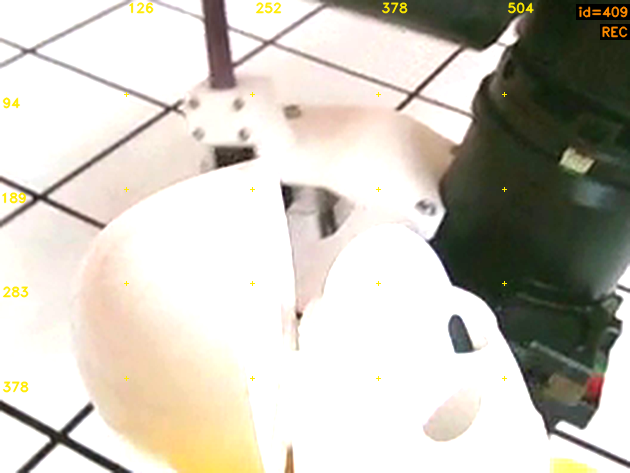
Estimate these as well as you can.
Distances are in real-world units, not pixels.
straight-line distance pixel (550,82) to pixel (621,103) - 19mm
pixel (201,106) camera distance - 257mm
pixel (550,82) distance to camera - 227mm
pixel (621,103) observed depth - 218mm
